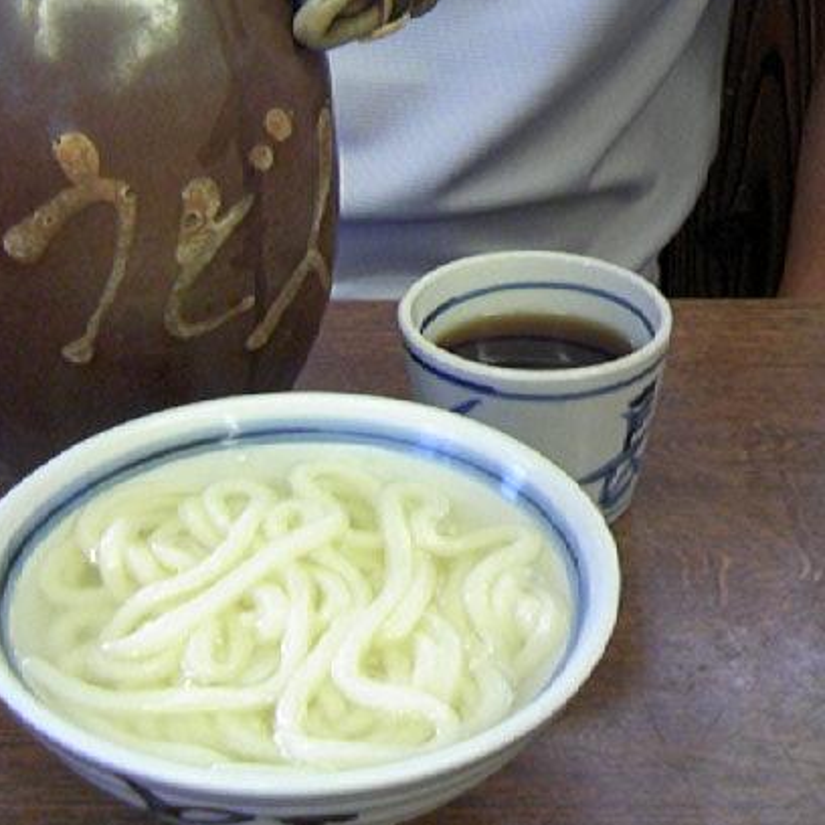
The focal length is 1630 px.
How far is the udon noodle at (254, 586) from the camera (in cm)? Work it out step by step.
Edge pixels: (7, 607), (573, 607)
Real size: about 20.9 cm
Size in pixels = 573 - 7 = 566 px
Depth = focal length * real size / size in pixels = 1630 * 20.9 / 566 = 60.2 cm
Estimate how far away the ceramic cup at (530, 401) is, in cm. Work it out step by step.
Edge pixels: (399, 334), (672, 334)
Real size: about 12.3 cm
Size in pixels = 672 - 399 = 273 px
Depth = focal length * real size / size in pixels = 1630 * 12.3 / 273 = 73.4 cm
